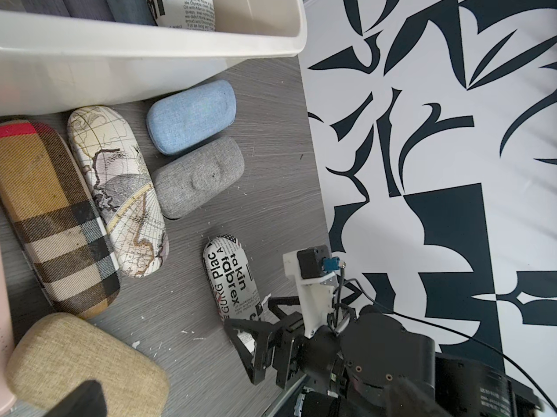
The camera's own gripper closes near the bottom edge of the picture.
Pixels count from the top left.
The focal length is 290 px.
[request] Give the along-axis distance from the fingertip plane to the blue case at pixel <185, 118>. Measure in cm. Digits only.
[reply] 29.6
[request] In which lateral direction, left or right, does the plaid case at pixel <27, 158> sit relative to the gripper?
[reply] left
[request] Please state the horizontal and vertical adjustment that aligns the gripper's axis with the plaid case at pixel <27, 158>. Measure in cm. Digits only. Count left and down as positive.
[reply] (15.5, -3.6)
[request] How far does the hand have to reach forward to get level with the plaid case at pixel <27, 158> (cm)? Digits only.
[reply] 15.3
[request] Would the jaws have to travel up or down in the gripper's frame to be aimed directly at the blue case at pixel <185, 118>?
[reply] up
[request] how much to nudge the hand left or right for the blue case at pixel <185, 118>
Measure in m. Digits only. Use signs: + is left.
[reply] 0.061
